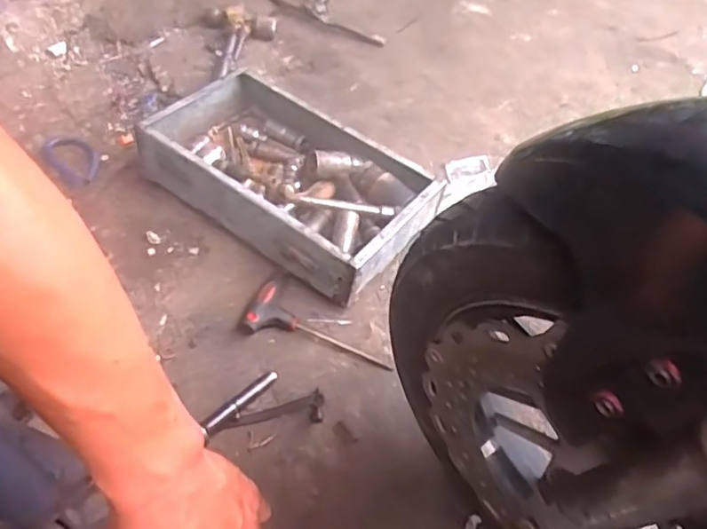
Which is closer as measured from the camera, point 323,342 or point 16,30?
point 323,342

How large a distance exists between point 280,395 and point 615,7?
1108 mm

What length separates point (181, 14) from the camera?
41.96 inches

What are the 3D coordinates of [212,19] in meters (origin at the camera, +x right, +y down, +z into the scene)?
(-0.245, -0.427, 1.063)

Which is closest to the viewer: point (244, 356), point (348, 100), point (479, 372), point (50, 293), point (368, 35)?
point (50, 293)

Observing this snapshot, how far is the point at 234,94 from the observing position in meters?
0.872

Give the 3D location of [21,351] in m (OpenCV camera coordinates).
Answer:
(-0.137, 0.036, 0.252)

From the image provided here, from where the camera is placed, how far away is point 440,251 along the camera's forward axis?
388 mm

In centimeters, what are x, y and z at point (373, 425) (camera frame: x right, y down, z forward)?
(2.0, 16.4, 62.0)

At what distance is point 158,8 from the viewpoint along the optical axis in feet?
3.530

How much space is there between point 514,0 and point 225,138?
2.321 ft

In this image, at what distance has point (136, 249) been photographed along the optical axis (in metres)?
0.751

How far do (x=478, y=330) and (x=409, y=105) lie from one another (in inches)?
26.57

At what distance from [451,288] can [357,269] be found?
10.02 inches

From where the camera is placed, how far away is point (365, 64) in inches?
41.20

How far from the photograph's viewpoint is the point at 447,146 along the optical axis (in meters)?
0.952

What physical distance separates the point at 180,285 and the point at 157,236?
0.087 m

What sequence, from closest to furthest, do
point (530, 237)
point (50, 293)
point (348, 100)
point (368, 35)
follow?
point (50, 293) → point (530, 237) → point (348, 100) → point (368, 35)

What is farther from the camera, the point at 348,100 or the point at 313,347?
the point at 348,100

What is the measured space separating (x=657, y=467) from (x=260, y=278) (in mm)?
531

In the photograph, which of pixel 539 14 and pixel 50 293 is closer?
pixel 50 293

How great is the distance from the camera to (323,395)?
2.089 feet

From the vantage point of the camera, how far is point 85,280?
0.264 meters
